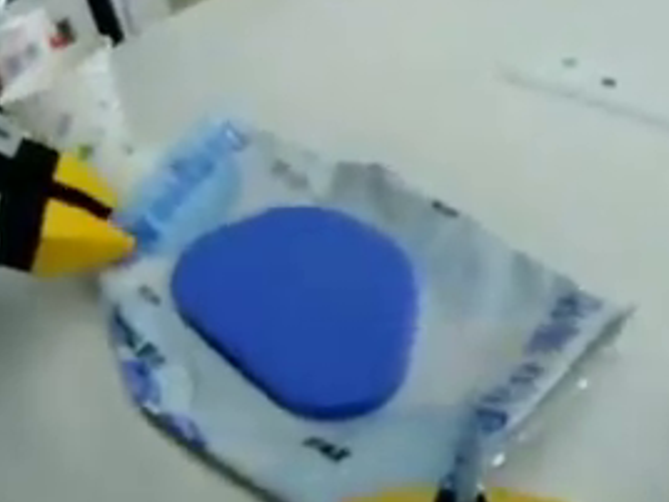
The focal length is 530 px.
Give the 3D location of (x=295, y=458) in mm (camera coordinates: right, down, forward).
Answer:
(-13, 60, 146)

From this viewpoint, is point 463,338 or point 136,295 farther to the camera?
point 136,295

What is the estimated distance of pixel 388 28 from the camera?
1.261ft

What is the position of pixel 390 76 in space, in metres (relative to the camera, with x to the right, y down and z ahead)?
(0.032, -0.110, 0.320)

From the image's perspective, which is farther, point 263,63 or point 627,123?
point 263,63

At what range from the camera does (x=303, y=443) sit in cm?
15.0

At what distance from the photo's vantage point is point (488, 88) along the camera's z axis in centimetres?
28.4

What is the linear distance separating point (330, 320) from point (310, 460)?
4.8 cm

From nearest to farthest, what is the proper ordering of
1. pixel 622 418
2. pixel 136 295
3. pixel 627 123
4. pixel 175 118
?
pixel 622 418 < pixel 136 295 < pixel 627 123 < pixel 175 118

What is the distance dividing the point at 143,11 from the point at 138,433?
1.778 m

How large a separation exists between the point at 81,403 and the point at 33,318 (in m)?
0.071

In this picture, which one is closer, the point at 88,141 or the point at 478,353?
the point at 478,353

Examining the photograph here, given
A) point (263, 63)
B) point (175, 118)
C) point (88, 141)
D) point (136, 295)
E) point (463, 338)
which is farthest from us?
point (263, 63)

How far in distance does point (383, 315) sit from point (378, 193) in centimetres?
6.2

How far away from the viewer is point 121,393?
0.616 feet

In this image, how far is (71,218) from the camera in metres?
0.205

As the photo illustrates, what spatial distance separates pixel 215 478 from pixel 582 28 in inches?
14.28

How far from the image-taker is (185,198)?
24.4 centimetres

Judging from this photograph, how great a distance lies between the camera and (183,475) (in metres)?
0.157

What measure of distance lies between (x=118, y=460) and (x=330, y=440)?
8.1cm

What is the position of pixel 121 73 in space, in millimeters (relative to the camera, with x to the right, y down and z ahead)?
(-211, -165, 459)

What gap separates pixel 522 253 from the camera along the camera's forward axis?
177mm

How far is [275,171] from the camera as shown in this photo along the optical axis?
0.240 metres
